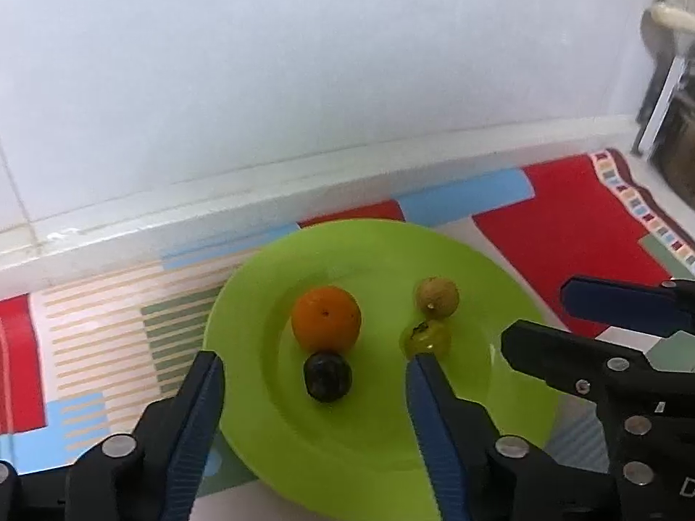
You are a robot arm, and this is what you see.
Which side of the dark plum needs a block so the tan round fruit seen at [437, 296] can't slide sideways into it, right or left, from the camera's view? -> right
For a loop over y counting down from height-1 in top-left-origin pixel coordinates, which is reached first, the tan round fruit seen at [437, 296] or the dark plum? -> the dark plum
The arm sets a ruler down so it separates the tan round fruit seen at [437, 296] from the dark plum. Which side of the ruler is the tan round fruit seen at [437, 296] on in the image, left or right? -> right
